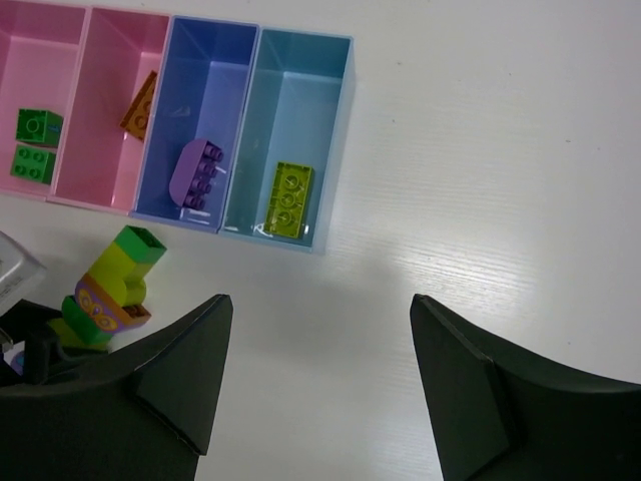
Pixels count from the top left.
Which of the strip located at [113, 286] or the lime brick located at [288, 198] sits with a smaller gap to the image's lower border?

the strip

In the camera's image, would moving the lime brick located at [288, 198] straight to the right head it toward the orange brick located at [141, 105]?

no

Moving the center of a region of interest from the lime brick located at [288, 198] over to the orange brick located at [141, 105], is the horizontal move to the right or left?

left

